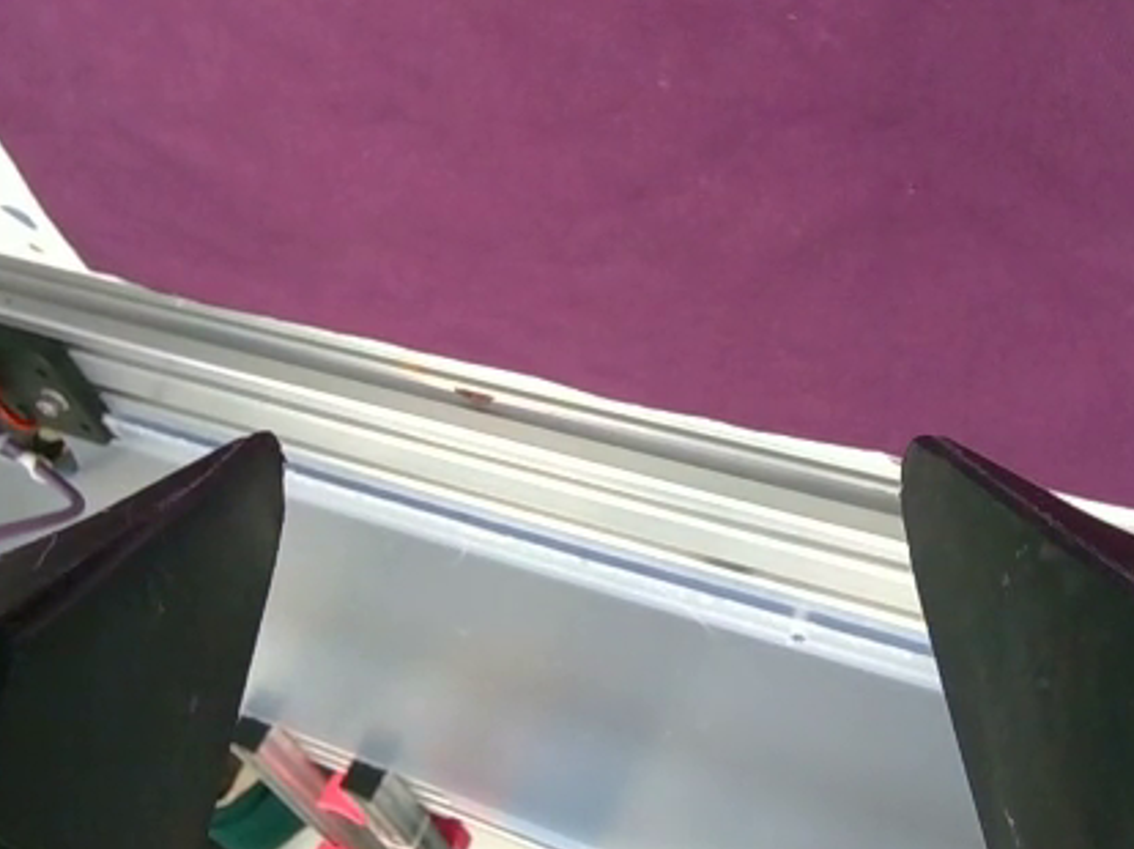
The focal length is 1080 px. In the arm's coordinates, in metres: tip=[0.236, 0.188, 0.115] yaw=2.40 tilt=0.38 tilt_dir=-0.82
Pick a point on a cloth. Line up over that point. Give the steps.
Cloth: pixel (812, 42)
Going straight down, the gripper lands at: (789, 47)
Error right in the picture ≈ 0.004 m
Error up in the picture ≈ 0.002 m
Picture right, in the arm's axes = (cos(yaw), sin(yaw)) = (cos(2.40), sin(2.40)) = (-0.737, 0.675)
Picture up, in the arm's axes = (-sin(yaw), cos(yaw)) = (-0.675, -0.737)
Move = error right × picture right + error up × picture up = 0.004 × (-0.737, 0.675) + 0.002 × (-0.675, -0.737) = (-0.004, 0.001) m
Goal = tip + move = (0.236, 0.188) + (-0.004, 0.001) = (0.232, 0.189) m
Distance to move = √((-0.004)² + 0.001²) = 0.004 m
Lined up before moving (within 0.02 m)? 0.004 < 0.02, so yes
